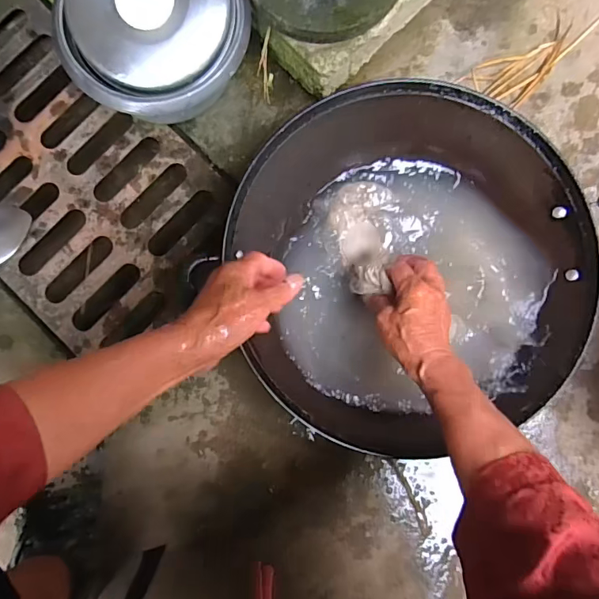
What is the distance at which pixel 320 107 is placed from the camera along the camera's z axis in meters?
0.47

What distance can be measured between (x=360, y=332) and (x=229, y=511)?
0.28 metres

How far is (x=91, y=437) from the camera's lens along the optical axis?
0.984 feet

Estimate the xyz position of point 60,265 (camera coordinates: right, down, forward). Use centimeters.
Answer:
(-31.2, -4.4, 55.6)

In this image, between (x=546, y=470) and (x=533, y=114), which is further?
(x=533, y=114)

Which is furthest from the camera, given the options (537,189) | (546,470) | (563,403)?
(563,403)

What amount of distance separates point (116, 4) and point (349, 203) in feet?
1.10

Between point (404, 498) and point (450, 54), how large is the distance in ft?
1.87

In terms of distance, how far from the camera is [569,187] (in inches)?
19.50

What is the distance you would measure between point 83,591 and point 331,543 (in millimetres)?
294

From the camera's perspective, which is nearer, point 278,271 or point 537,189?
point 278,271

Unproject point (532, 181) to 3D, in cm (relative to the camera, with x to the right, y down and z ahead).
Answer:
(25.8, -13.2, 51.6)

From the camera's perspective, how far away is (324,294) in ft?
1.77

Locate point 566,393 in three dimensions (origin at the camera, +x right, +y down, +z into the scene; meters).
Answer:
(0.332, 0.118, 0.583)

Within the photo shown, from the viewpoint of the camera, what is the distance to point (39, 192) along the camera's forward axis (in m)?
0.56

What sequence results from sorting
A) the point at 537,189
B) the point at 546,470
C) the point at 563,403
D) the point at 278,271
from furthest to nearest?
the point at 563,403, the point at 537,189, the point at 278,271, the point at 546,470

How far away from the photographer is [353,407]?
0.51m

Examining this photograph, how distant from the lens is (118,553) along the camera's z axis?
1.718 ft

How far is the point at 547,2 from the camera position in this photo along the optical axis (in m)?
0.60

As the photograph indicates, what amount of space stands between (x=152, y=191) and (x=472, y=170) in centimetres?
50.1

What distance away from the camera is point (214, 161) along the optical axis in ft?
1.95

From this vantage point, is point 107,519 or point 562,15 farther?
point 562,15

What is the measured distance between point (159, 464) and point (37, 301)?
0.26 m
